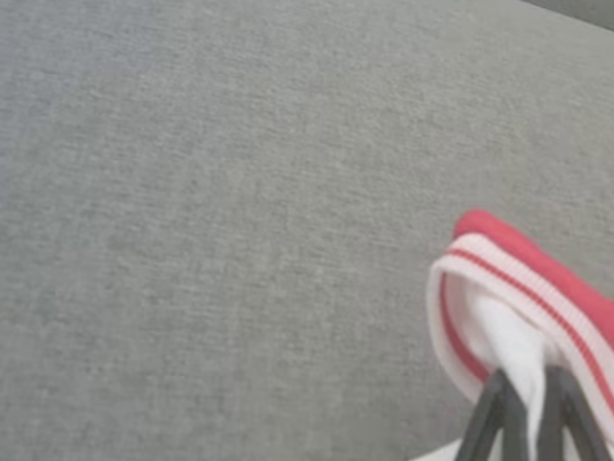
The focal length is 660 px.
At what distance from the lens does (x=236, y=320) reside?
173 millimetres

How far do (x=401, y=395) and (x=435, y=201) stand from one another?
0.236ft

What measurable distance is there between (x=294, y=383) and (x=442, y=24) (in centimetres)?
19.5

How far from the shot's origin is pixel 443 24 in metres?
0.30

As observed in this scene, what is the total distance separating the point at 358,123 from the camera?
23.2cm

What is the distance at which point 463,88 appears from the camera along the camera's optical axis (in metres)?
0.26

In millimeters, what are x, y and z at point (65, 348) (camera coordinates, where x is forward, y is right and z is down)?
(164, -51, 27)

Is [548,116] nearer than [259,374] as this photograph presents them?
No

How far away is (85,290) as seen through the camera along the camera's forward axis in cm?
17.5

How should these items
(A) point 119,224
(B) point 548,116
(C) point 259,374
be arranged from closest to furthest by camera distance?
(C) point 259,374, (A) point 119,224, (B) point 548,116

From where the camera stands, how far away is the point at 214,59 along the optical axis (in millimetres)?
244

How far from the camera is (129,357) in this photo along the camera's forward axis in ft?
0.54

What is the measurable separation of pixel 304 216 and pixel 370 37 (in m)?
0.11

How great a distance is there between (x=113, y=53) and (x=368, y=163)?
83mm

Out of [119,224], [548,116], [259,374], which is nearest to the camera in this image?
[259,374]

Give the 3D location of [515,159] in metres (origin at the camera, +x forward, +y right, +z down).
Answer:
(0.233, 0.073, -0.027)

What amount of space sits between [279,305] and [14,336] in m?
0.06

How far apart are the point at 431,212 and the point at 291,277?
51 mm

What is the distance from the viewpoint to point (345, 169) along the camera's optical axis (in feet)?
0.71

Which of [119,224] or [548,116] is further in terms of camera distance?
[548,116]

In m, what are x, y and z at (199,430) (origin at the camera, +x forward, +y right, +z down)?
(0.153, -0.023, 0.044)

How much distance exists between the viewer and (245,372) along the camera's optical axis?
0.536 feet
